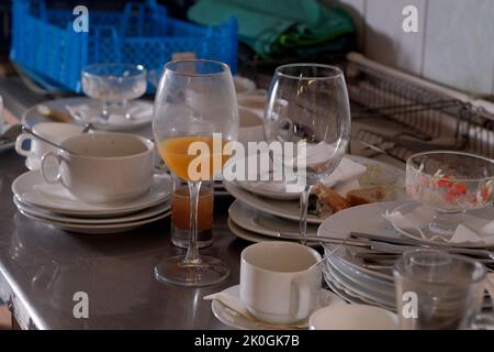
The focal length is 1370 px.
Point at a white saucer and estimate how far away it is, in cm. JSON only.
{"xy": [293, 206], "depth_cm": 144.9}
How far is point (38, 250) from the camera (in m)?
1.386
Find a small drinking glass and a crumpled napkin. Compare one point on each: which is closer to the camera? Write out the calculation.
Small drinking glass: pixel (438, 290), depth ≈ 109.0 cm
Crumpled napkin: pixel (329, 182), depth ≈ 148.5 cm
Comparison: 109.0 < 148.5
Closer to the camera: small drinking glass
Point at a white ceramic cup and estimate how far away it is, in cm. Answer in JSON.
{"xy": [103, 166], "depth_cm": 141.5}
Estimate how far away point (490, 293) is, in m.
1.208
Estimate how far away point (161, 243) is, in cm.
141.5
